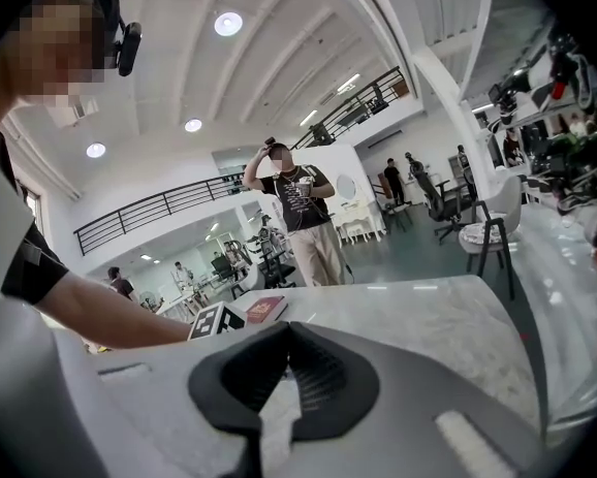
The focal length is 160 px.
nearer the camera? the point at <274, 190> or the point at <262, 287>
point at <274, 190>
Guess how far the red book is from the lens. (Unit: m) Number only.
0.60
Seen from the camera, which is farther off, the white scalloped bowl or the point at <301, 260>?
No white scalloped bowl in view.
